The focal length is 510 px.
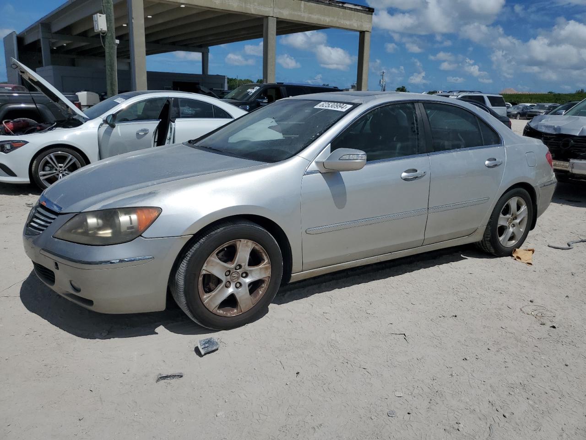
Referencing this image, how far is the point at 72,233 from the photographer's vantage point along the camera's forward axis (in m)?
3.04

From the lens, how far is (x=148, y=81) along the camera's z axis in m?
32.8

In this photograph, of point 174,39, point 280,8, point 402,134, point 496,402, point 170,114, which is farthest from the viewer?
point 174,39

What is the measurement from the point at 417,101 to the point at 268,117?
1276 mm

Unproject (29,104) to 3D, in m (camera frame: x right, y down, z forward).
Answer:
(-5.09, -2.23, 9.80)

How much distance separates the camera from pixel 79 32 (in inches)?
1246

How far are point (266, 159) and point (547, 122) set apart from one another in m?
6.71

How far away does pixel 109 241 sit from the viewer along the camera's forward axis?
2.96 meters

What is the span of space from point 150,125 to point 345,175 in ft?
15.7

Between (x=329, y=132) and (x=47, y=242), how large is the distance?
2030 millimetres

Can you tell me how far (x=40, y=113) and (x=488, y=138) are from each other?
819 centimetres

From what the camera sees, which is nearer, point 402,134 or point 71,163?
point 402,134

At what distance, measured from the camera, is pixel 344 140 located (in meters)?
3.76

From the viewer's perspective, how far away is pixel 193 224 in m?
3.05

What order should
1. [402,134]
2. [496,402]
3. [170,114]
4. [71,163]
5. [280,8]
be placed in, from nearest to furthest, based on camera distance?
[496,402]
[402,134]
[170,114]
[71,163]
[280,8]

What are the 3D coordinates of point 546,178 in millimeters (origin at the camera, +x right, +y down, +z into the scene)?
(2551, -421, 5090)

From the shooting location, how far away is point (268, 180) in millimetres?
3371

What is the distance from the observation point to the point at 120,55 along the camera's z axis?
43969 millimetres

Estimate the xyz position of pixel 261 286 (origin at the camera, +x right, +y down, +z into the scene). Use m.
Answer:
(-0.21, 0.45, 3.44)

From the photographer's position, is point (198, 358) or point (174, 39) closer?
point (198, 358)

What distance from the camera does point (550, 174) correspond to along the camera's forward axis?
204 inches

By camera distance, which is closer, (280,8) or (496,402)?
(496,402)

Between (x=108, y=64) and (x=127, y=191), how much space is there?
32.2 ft
